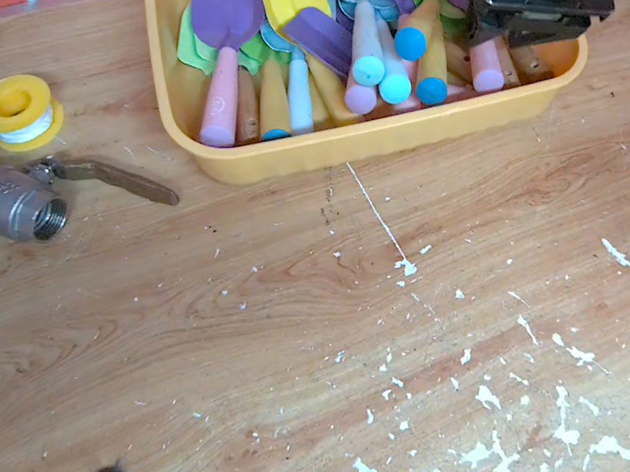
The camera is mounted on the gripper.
| the yellow tape roll located at x=17, y=108 distance from viewpoint | 19.5 in |
| the yellow-orange storage box located at x=364, y=141 depth from viewpoint | 16.7 in |
| spatial distance the yellow-orange storage box located at x=364, y=141 to the metal valve located at x=10, y=204 | 10.1 in |
| measured depth of the surface at x=234, y=371 | 16.0 in |
| distance from the surface at x=252, y=186 to the yellow tape roll located at x=17, y=108 | 8.3 in |
| which farther the surface at x=252, y=186 or the surface at x=370, y=458 | the surface at x=252, y=186 |
| depth of the surface at x=73, y=307 | 17.0 in |
| the surface at x=453, y=37 vs the surface at x=352, y=331 nearer | the surface at x=352, y=331 |
